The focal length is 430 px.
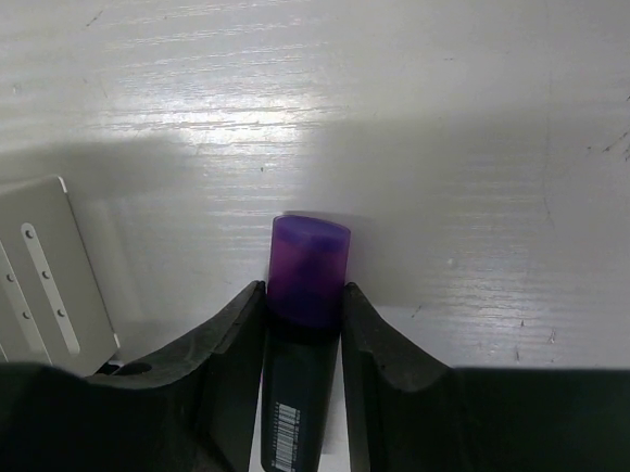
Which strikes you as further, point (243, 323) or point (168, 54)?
point (168, 54)

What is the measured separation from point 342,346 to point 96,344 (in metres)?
0.097

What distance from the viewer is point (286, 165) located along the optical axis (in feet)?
0.458

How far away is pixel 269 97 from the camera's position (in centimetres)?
13.3

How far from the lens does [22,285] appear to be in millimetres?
135

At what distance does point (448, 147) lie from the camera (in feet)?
0.426

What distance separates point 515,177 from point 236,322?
0.093 meters

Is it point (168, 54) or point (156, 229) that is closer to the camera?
point (168, 54)

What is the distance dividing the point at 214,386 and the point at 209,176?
8.7cm

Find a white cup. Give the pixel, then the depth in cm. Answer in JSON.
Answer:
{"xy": [23, 284], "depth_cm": 13.6}

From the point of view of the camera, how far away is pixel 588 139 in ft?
0.402

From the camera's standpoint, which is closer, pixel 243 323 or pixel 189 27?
pixel 243 323

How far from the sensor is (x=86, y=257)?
0.537 ft

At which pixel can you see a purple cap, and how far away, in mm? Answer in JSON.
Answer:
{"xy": [309, 263], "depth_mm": 132}

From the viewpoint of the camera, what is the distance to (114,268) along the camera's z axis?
164mm

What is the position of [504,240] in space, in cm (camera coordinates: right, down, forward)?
(6.1, 0.1, 13.6)

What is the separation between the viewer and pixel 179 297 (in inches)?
6.45

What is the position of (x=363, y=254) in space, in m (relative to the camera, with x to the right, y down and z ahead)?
(0.017, 0.006, 0.146)

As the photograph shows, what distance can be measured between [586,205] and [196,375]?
12.3 cm
